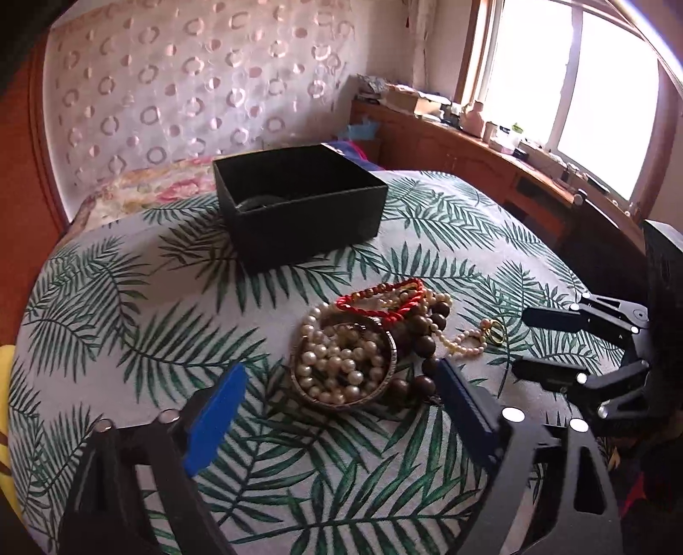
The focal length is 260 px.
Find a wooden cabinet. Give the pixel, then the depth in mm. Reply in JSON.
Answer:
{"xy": [470, 162], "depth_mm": 1183}

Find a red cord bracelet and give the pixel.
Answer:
(380, 299)

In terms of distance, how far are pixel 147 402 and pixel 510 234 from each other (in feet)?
1.415

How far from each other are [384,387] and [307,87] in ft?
7.097

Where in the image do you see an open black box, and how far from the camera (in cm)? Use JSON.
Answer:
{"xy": [299, 222], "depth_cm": 18.5}

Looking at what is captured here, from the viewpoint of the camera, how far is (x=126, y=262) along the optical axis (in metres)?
0.190

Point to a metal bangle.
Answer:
(342, 367)

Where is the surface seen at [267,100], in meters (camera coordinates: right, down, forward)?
(-0.550, -1.403, 1.517)

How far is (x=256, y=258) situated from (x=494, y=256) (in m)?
0.249

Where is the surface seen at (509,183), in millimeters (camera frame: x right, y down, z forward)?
(831, -531, 1030)

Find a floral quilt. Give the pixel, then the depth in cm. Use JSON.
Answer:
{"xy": [173, 192], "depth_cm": 84.6}

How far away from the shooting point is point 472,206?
1.135 ft

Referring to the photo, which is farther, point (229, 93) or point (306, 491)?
point (229, 93)

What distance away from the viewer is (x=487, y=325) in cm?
18.2

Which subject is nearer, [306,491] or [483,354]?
[306,491]

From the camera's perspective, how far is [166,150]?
138.5cm

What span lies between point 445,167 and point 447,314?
1.481 m

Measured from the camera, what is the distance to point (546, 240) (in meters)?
1.029

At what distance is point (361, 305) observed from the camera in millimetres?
187

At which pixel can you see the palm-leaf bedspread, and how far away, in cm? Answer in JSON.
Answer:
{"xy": [128, 299], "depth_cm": 16.4}

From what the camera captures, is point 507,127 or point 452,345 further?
point 507,127

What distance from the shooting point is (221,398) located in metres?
0.083

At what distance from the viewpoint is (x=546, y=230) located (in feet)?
3.073
